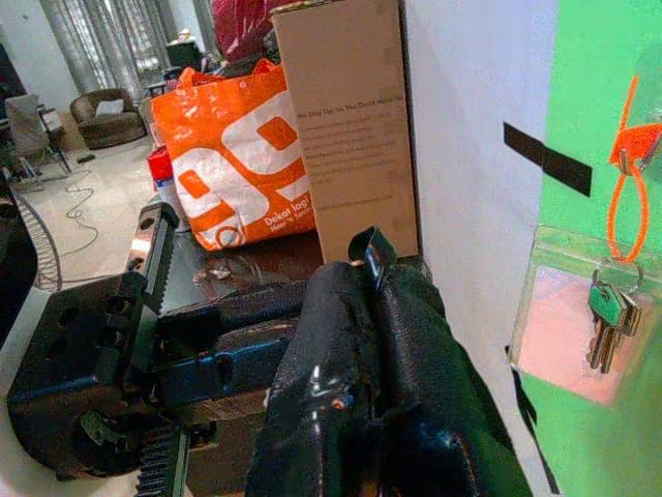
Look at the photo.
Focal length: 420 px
In this picture, how far from the camera is the surface at <5, 255>? Answer in centimetres. Answer in a sentence.
The surface at <5, 255> is at a depth of 10.8 cm.
How far does the surface at <552, 315> lie from the point of view of this shot? Answer in centimetres. Answer in a sentence.
Relative to the camera, the surface at <552, 315> sits at a depth of 22.0 cm.
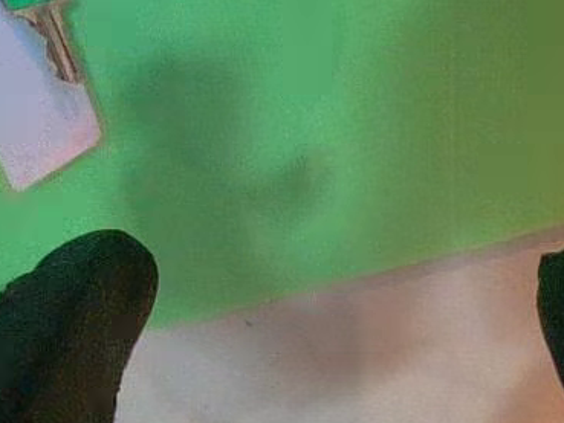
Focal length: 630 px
In this picture, how far from the camera is the surface at <228, 249>? Answer in centimetres. Answer in a sentence.
The surface at <228, 249> is at a depth of 35.8 cm.
How far does the surface at <214, 84> lie from the point of view of this shot? Answer in centimetres. Answer in a sentence.
Relative to the camera, the surface at <214, 84> sits at a depth of 29.2 cm.
